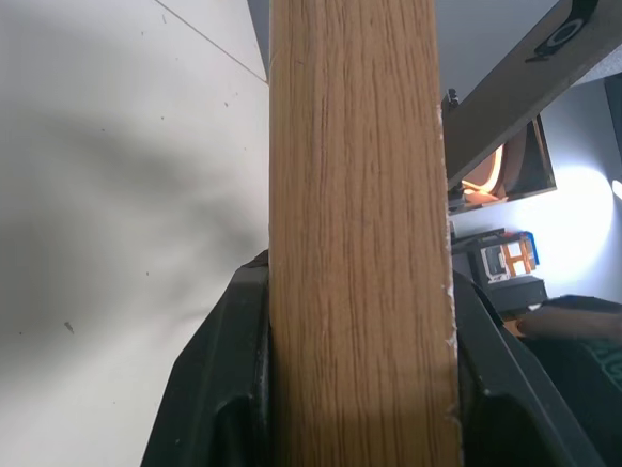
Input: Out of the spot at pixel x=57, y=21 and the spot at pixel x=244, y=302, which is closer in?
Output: the spot at pixel x=244, y=302
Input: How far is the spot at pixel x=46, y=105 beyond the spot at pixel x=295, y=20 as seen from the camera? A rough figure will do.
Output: 130 millimetres
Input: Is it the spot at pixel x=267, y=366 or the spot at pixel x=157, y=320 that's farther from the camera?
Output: the spot at pixel x=157, y=320
